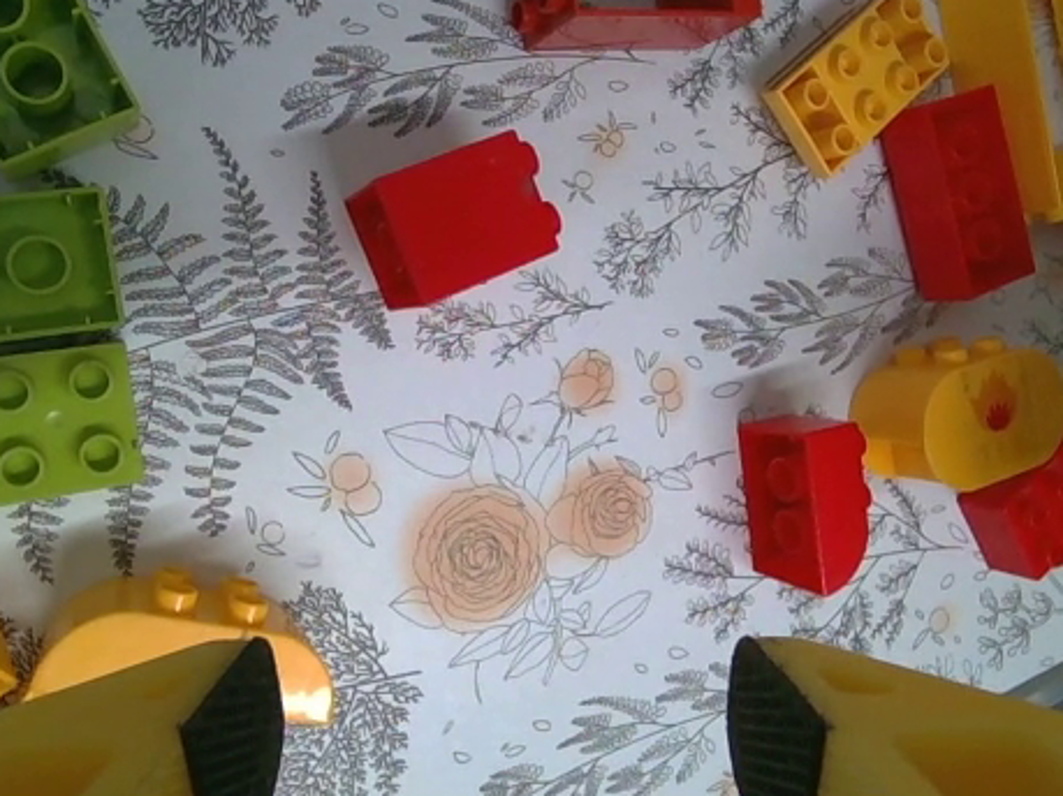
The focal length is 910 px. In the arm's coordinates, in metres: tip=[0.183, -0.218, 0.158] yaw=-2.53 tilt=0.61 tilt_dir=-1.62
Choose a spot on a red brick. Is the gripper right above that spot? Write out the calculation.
Red brick: at (457, 216)
Spot straight below the gripper: (274, 501)
Offset right in the picture ≈ 0.038 m
Offset up in the picture ≈ 0.068 m
Picture right, in the arm's axes = (cos(yaw), sin(yaw)) = (cos(-2.53), sin(-2.53)) = (-0.819, -0.574)
Picture up, in the arm's axes = (-sin(yaw), cos(yaw)) = (0.574, -0.819)
Move = offset right * picture right + offset up * picture up = 0.038 * (-0.819, -0.574) + 0.068 * (0.574, -0.819) = (0.008, -0.078) m
New position = tip + move = (0.183, -0.218) + (0.008, -0.078) = (0.191, -0.296) m
Distance to move = sqrt(0.008^2 + (-0.078)^2) = 0.078 m
Lined up (within 0.02 m)? 0.078 >= 0.02, so no
